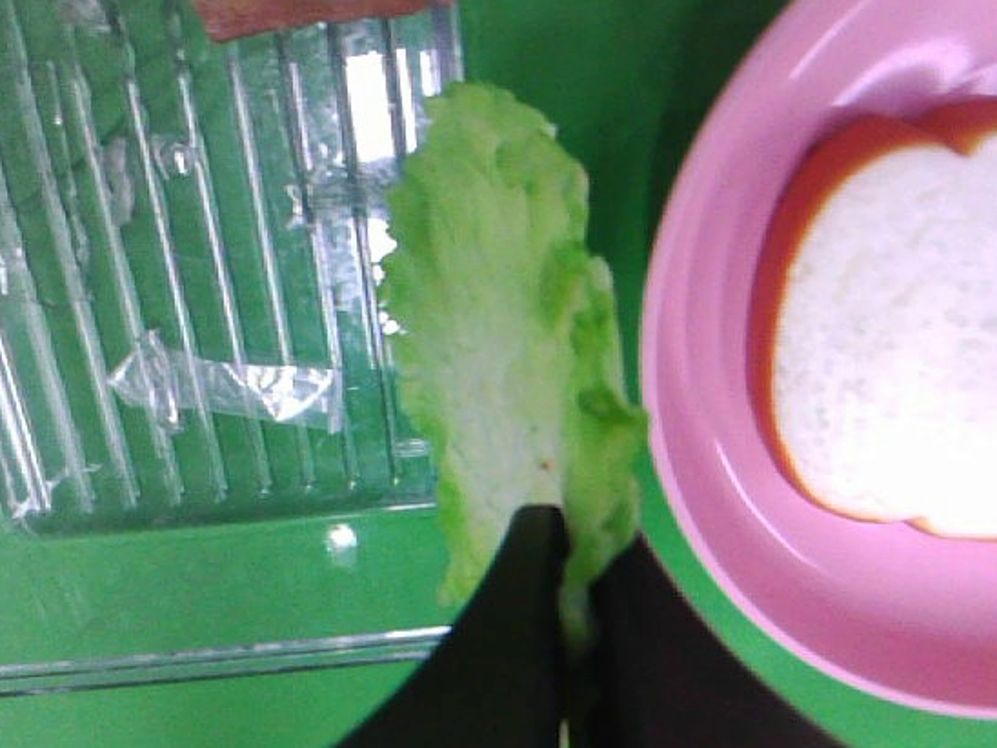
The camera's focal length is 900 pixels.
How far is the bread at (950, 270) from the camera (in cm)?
20.9
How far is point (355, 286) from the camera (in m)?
0.209
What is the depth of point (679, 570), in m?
0.244
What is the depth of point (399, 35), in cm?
19.0
